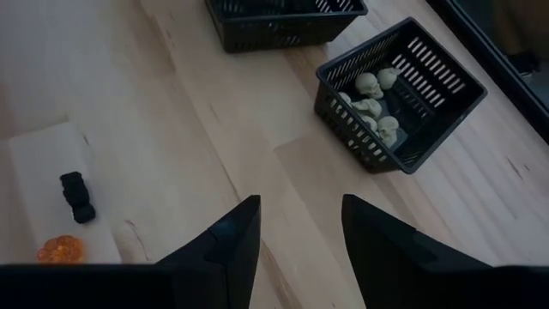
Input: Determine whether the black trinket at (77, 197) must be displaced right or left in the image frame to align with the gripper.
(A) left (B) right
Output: (B) right
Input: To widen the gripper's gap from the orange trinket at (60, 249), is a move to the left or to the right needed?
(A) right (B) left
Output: (A) right
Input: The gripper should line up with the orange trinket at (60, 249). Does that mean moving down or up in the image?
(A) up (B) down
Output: (B) down
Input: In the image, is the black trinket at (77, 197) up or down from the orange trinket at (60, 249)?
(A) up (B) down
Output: (A) up
